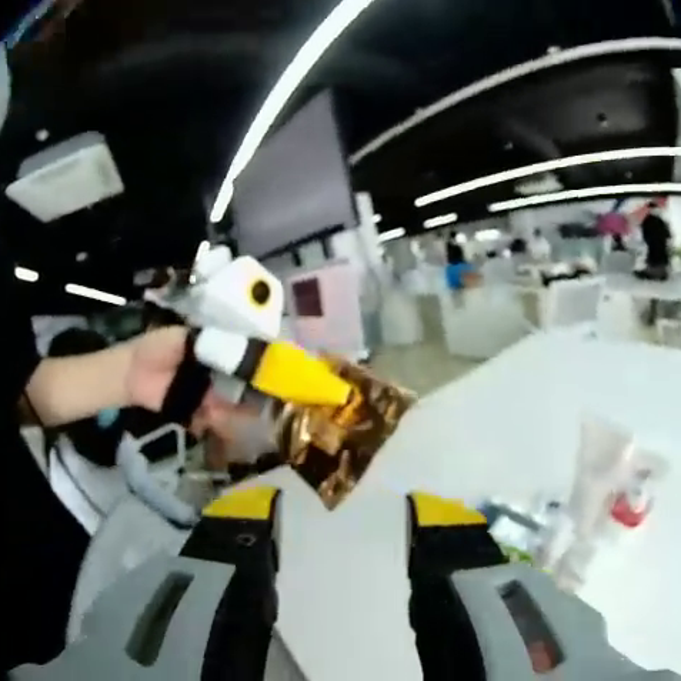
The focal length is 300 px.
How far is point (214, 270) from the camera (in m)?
0.234
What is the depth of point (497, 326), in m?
2.473
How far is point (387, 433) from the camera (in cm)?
12.2
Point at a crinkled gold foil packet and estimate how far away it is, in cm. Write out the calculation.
Pixel: (331, 444)
Opposite edges: (300, 474), (371, 372)
Apparent size = sqrt((371 - 300)**2 + (474 - 372)**2) = 124 px
Physical size ~ 5.9 cm
Depth = focal length * physical size / apparent size = 300 * 5.9 / 124 = 14.3 cm
